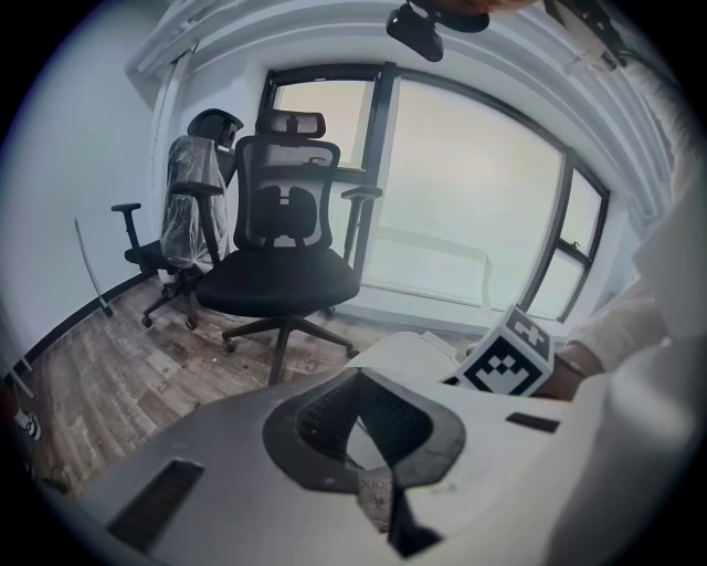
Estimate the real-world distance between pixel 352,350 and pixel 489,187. Roughly 150.4 cm.
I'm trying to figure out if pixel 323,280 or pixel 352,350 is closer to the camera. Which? Pixel 323,280.
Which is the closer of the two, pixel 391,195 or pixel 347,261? Pixel 347,261.
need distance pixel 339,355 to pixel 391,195 Roughly 111.5 cm.
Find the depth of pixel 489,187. Roughly 96.0 cm.
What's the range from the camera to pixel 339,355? Roughly 81.2 cm.
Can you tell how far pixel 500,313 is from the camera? Roughly 128.5 cm.
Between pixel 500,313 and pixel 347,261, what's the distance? Roughly 157.2 cm.
